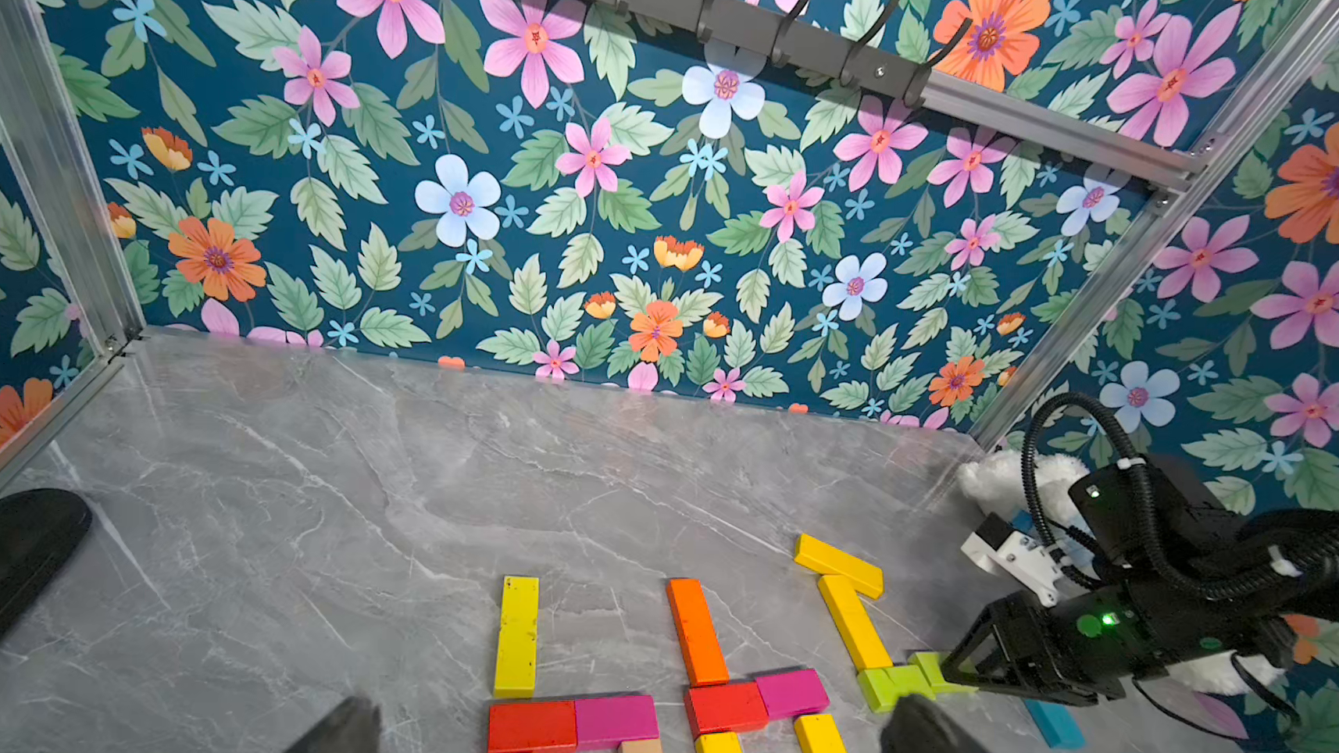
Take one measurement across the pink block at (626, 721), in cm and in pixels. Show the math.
Real span: about 5.9 cm
Opposite edges: (576, 725), (657, 719)
Apparent span = sqrt((657 - 576)^2 + (725 - 719)^2) = 81 px
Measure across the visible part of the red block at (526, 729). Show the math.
Real span: about 5.8 cm
Opposite edges: (488, 730), (575, 728)
Apparent span = sqrt((575 - 488)^2 + (730 - 728)^2) = 87 px
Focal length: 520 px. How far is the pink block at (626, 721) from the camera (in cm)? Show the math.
Distance = focal length * real span / apparent span = 520 * 5.9 / 81 = 37.9 cm
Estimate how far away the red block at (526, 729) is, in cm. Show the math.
Distance = focal length * real span / apparent span = 520 * 5.8 / 87 = 34.7 cm
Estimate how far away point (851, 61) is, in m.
0.484
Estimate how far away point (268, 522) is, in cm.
43.5
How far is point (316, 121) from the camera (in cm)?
49.4
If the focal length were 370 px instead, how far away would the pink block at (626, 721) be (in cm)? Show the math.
Distance = focal length * real span / apparent span = 370 * 5.9 / 81 = 27.0 cm
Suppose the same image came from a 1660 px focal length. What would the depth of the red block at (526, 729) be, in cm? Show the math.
Distance = focal length * real span / apparent span = 1660 * 5.8 / 87 = 110.7 cm
